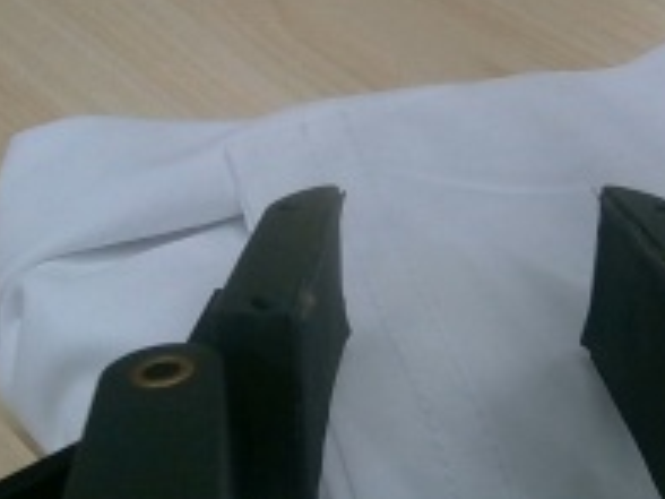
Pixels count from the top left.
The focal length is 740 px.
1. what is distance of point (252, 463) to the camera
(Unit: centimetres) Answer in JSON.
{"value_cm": 7.7}
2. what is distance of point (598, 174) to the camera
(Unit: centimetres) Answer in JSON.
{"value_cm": 12.8}
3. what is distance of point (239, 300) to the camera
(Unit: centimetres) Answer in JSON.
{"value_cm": 7.4}
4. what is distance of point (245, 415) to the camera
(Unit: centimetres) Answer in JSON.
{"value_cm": 7.5}
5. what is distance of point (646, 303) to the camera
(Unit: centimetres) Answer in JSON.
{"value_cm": 7.9}
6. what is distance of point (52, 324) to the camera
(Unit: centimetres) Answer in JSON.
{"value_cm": 10.4}
